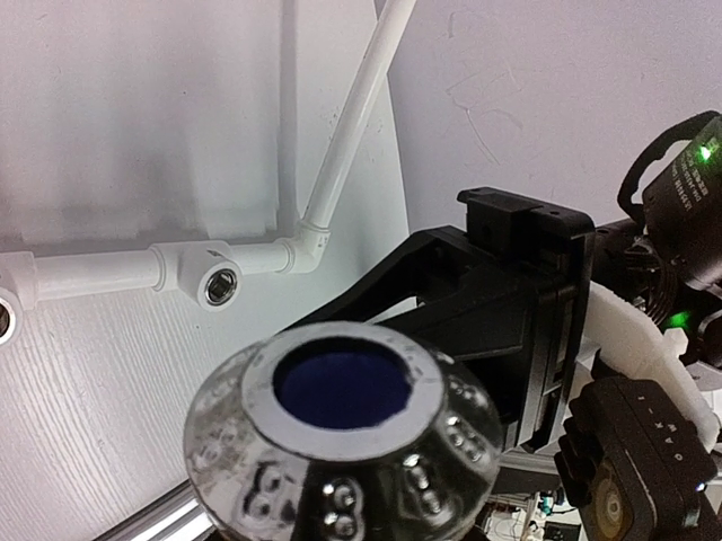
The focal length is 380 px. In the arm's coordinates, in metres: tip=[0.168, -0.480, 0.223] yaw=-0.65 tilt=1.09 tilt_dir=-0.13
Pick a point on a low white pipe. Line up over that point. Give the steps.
Low white pipe: pixel (385, 42)
Going straight down, the gripper lands at: (352, 457)
Error right in the image ≈ 0.179 m
Error up in the image ≈ 0.243 m
Image right, in the arm's axes = (cos(yaw), sin(yaw)) = (cos(-0.65), sin(-0.65)) = (0.796, -0.605)
Image up, in the arm's axes = (-sin(yaw), cos(yaw)) = (0.605, 0.796)
Move = error right × image right + error up × image up = 0.179 × (0.796, -0.605) + 0.243 × (0.605, 0.796) = (0.289, 0.085) m
Target = tip + move = (0.168, -0.480) + (0.289, 0.085) = (0.457, -0.395) m
Length of the move = √(0.289² + 0.085²) = 0.301 m
Lined up to begin with (within 0.02 m)? 0.301 ≥ 0.02, so no
